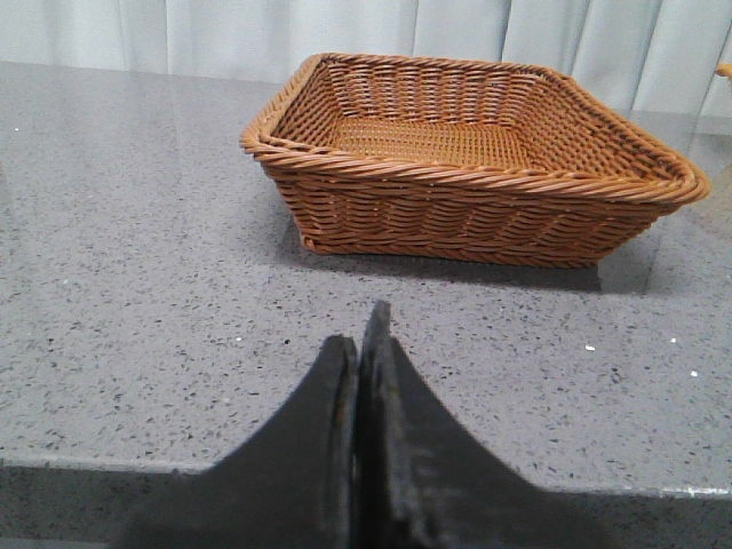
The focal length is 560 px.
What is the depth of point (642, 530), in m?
0.191
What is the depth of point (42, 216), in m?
0.339
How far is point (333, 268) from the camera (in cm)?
30.8
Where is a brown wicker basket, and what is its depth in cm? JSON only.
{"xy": [469, 195], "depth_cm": 27.2}
